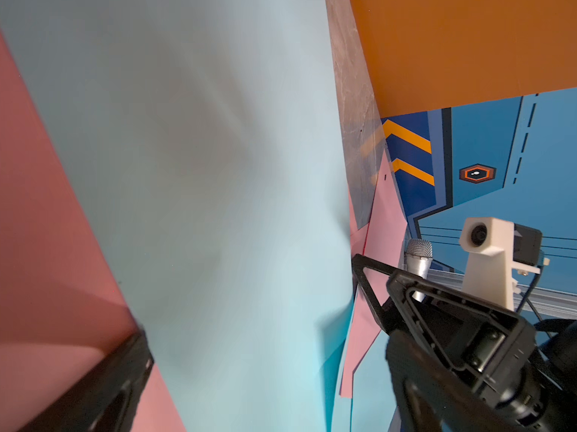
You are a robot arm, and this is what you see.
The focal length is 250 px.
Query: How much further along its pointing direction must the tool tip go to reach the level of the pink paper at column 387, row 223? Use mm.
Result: Something like 275 mm.
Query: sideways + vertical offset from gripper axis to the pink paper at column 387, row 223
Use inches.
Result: It's 7.3 in right and 4.6 in down in the gripper's frame.
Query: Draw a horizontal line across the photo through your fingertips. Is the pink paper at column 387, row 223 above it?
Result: Yes.
